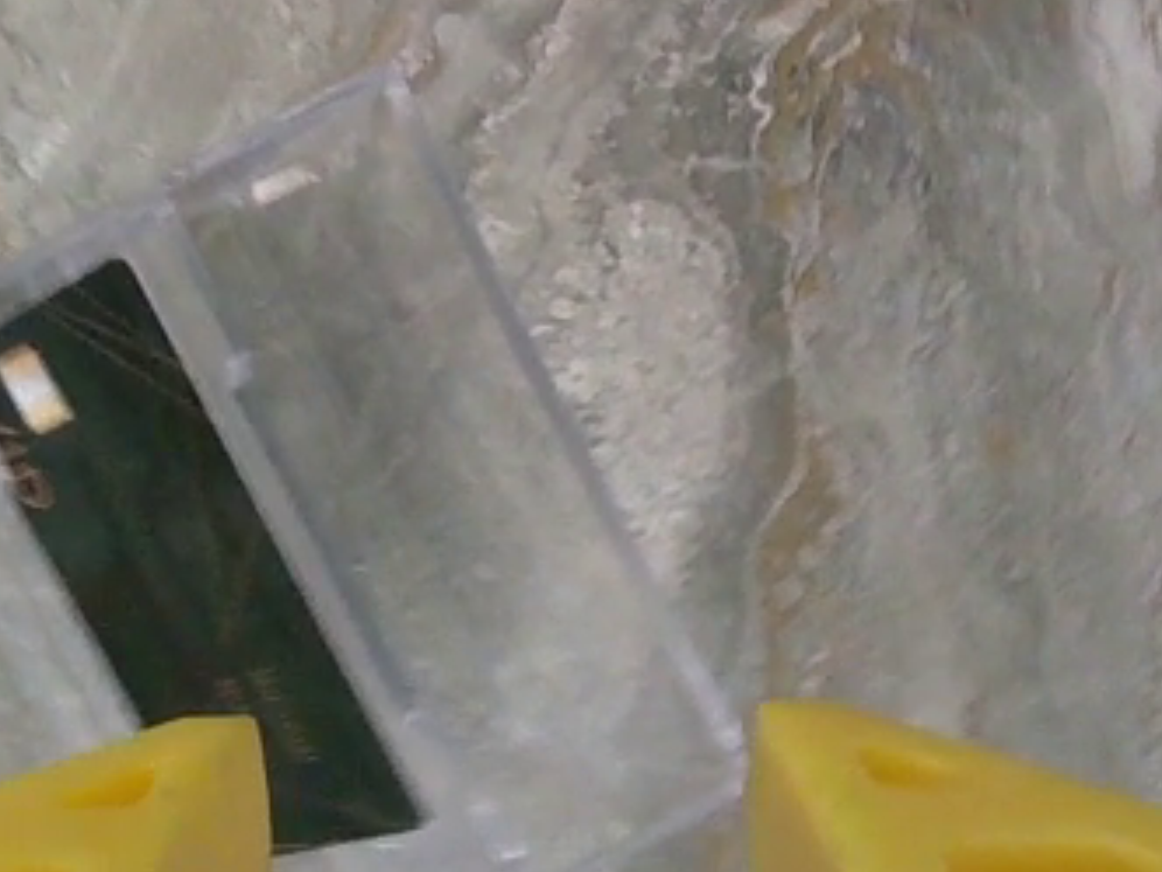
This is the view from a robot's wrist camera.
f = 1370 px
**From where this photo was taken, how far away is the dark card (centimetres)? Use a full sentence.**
The distance between the lens and the dark card is 17.9 cm.

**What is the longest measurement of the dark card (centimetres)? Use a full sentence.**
Measured end to end, the dark card is approximately 8.3 cm.

